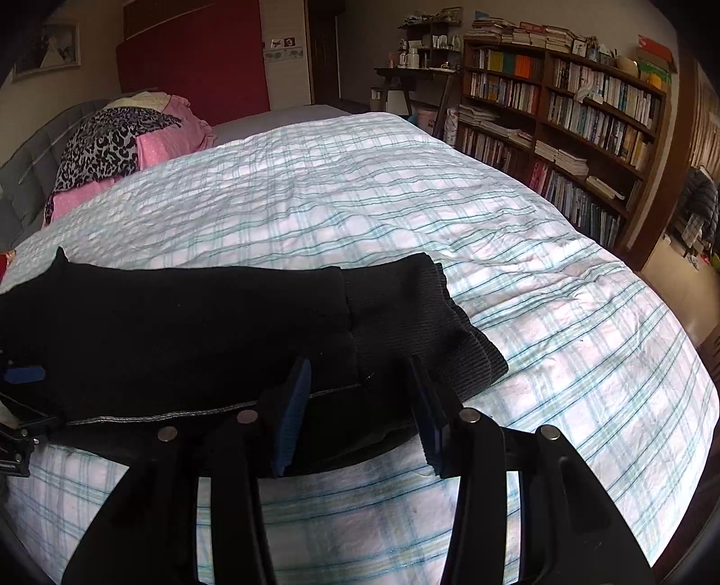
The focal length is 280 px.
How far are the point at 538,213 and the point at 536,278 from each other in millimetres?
149

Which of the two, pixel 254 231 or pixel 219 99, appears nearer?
pixel 254 231

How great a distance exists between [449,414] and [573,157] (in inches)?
74.12

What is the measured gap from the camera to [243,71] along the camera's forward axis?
7.265ft

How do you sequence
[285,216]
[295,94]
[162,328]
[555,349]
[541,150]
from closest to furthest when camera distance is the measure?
[555,349] → [162,328] → [285,216] → [541,150] → [295,94]

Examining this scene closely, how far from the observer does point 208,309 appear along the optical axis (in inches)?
6.68

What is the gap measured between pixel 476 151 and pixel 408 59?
1258mm

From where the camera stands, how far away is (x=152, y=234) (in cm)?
31.6

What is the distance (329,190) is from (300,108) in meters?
2.352

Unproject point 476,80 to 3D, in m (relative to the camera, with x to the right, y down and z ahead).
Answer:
(0.991, -1.761, 1.604)

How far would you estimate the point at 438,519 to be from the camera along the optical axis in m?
0.088

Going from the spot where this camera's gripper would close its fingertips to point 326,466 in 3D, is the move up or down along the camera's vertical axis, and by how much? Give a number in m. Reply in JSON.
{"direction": "down", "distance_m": 0.041}

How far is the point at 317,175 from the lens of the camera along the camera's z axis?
0.380 metres

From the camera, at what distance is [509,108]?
4.721 ft

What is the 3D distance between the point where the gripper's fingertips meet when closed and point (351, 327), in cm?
2.8

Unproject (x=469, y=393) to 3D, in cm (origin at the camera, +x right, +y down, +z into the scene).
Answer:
(5.4, 4.7, 11.8)

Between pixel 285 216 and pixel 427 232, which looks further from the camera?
pixel 285 216

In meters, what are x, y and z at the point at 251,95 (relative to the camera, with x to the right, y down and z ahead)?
(-1.240, -2.355, 2.465)

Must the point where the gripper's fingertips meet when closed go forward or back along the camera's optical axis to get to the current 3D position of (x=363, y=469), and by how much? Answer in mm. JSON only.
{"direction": "back", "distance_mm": 22}

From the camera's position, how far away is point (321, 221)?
281 mm

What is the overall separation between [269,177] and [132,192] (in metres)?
0.362

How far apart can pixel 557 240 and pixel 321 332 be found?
0.803 ft

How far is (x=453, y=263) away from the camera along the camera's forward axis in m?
0.211

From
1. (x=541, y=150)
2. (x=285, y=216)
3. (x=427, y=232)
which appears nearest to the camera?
(x=427, y=232)

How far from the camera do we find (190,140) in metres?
1.116

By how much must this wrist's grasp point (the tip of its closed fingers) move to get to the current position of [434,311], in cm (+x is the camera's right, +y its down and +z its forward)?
(4.2, -2.7, 2.0)

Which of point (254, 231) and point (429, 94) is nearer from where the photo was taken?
point (254, 231)
